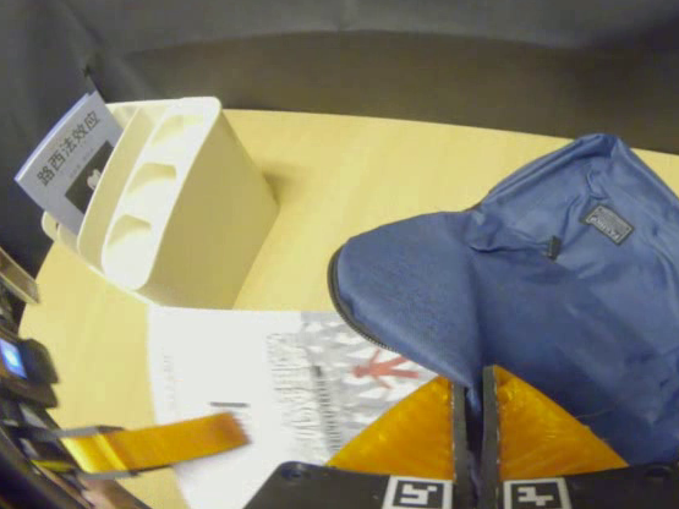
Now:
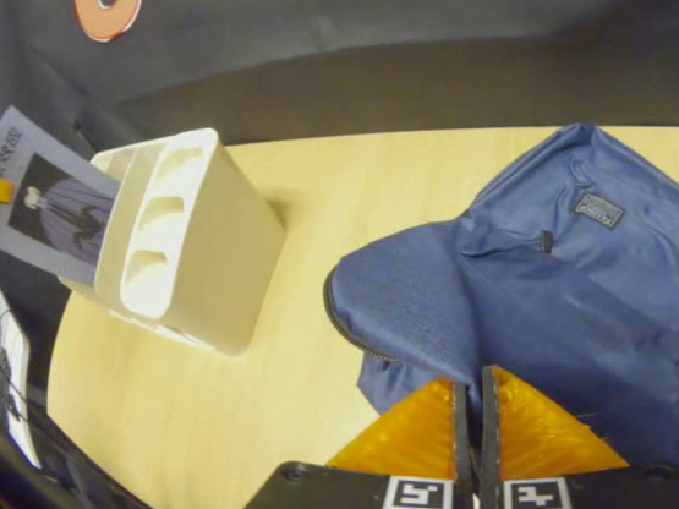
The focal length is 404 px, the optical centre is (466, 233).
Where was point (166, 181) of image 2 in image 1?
[162, 146]
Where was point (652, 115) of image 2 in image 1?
[669, 142]
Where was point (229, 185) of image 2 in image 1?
[226, 155]
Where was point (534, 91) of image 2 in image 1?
[552, 101]
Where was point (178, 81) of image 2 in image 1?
[193, 40]
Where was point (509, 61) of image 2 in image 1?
[534, 67]
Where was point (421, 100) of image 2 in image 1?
[436, 93]
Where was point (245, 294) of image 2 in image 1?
[227, 270]
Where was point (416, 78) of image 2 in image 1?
[435, 70]
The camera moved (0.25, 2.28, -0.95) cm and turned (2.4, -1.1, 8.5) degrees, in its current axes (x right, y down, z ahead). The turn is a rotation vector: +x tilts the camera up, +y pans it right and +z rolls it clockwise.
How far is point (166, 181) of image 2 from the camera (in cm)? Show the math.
Same point in image 1: (162, 146)
Lens distortion: too large to triangulate
Depth ~ 35.0 cm
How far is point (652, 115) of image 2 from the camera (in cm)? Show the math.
Same point in image 1: (669, 142)
Lens distortion: too large to triangulate
Depth ~ 42.6 cm
